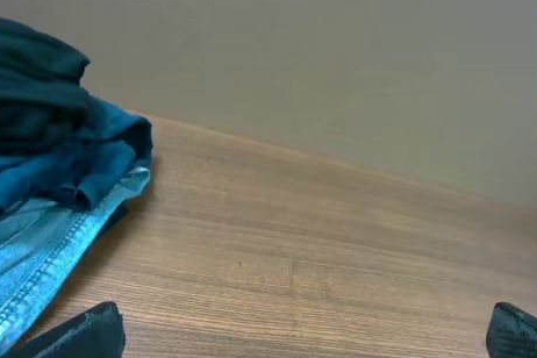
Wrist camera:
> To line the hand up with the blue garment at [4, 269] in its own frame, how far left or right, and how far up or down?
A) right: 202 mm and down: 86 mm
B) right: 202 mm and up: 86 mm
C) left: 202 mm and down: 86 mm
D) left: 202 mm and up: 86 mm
C
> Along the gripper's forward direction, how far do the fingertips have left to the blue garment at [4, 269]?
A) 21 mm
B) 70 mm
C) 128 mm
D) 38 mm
C
